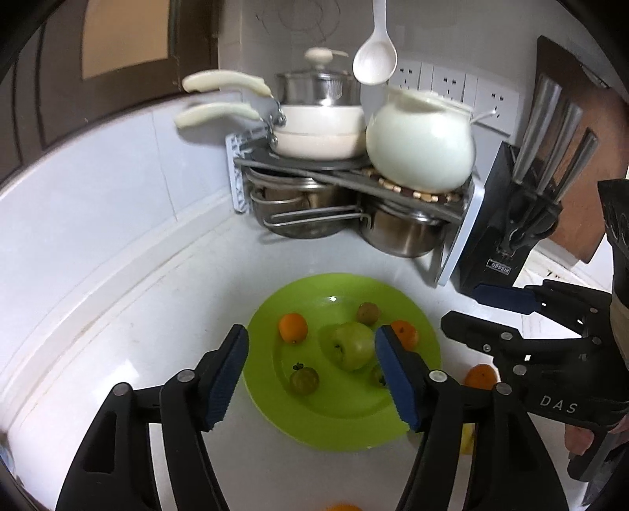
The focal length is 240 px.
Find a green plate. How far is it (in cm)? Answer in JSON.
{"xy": [348, 414], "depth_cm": 20.1}
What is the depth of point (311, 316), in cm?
29.0
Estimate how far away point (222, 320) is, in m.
0.288
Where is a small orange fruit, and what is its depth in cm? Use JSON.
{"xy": [293, 327], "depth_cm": 25.0}
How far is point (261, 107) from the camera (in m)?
0.350
